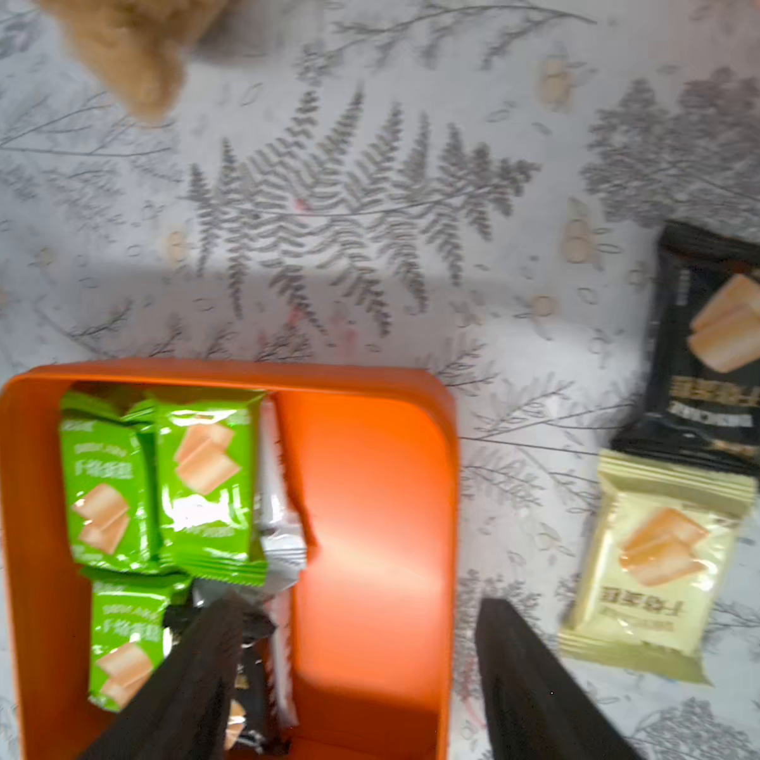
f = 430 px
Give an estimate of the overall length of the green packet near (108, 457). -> It comes to about 76mm.
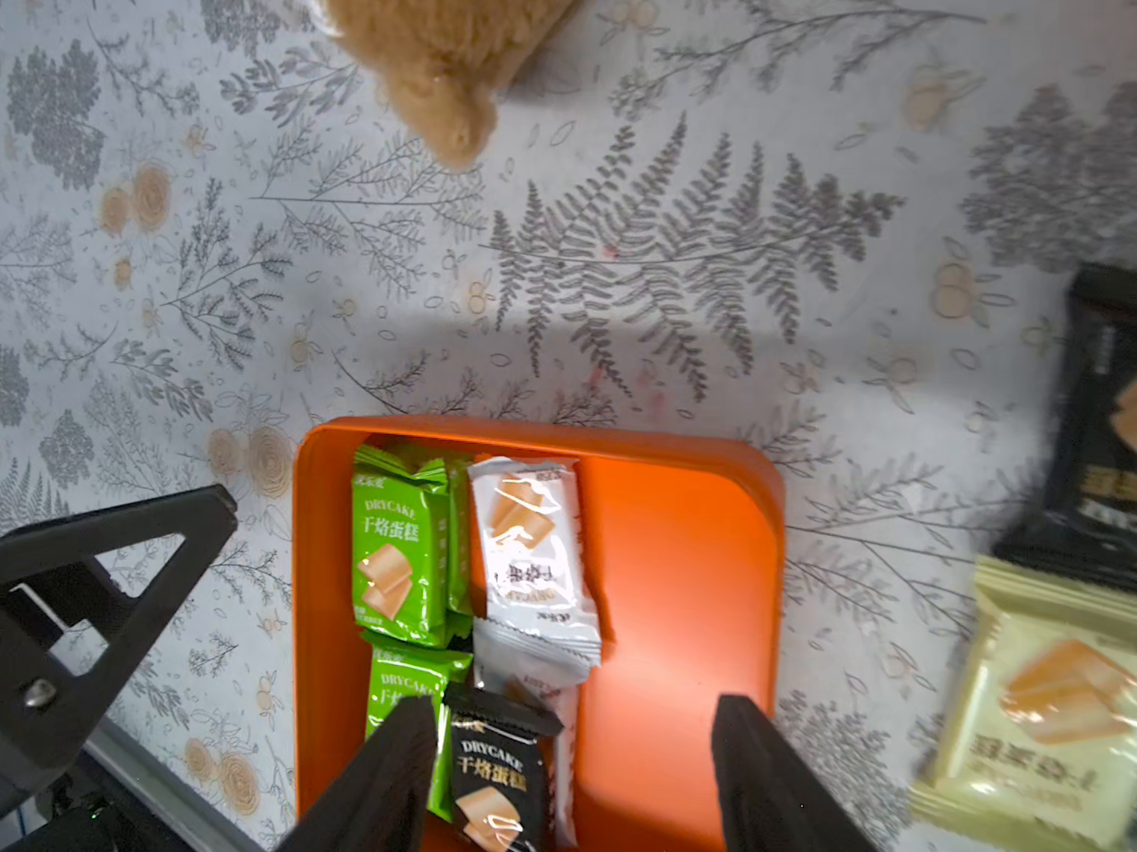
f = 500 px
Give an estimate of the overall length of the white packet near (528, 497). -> It comes to about 73mm.
